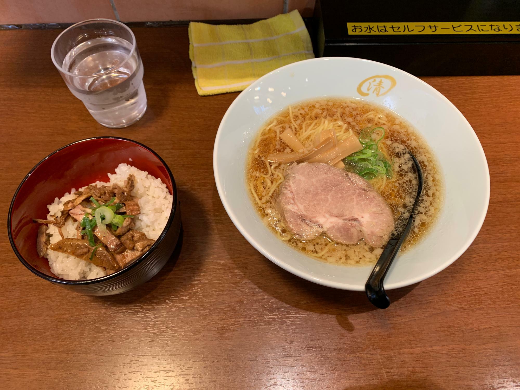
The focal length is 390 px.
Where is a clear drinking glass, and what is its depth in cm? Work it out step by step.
Position in the image: (102, 69)
Opposite edges: (76, 24), (132, 122)
Size in pixels = √((132 - 76)² + (122 - 24)²) = 113 px
Actual size ≈ 10.6 cm
Depth = focal length · actual size / size in pixels = 390 · 10.6 / 113 = 36.6 cm
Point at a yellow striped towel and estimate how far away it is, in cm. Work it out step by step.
Position in the image: (245, 51)
Opposite edges: (191, 66), (307, 33)
Size in pixels = √((307 - 191)² + (66 - 33)²) = 121 px
Actual size ≈ 13.0 cm
Depth = focal length · actual size / size in pixels = 390 · 13.0 / 121 = 41.9 cm
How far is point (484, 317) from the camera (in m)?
0.294
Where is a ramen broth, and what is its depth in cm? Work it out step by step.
Position in the image: (383, 184)
Opposite edges: (249, 151), (442, 192)
Size in pixels = √((442 - 249)² + (192 - 151)²) = 197 px
Actual size ≈ 17.6 cm
Depth = focal length · actual size / size in pixels = 390 · 17.6 / 197 = 34.8 cm
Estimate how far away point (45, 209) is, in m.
0.310
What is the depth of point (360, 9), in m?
0.385
